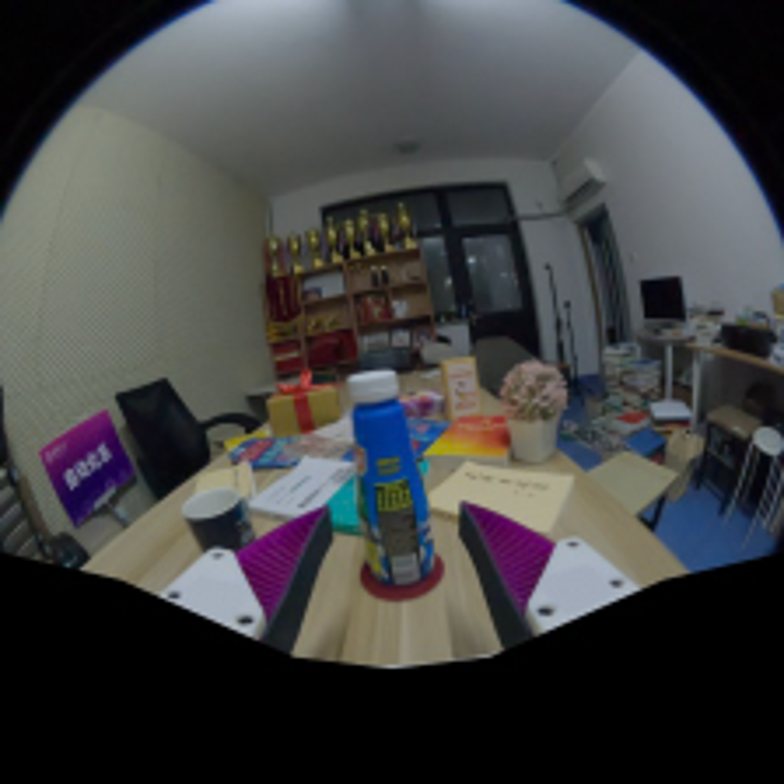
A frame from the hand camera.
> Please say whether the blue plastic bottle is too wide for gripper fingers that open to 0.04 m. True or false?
True.
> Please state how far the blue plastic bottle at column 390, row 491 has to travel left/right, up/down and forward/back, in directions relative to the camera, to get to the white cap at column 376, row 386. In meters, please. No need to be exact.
Left: 0.01 m; up: 0.08 m; back: 0.00 m.
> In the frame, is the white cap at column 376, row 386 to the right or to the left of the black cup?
Right.
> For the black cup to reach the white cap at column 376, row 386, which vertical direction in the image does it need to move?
Up.
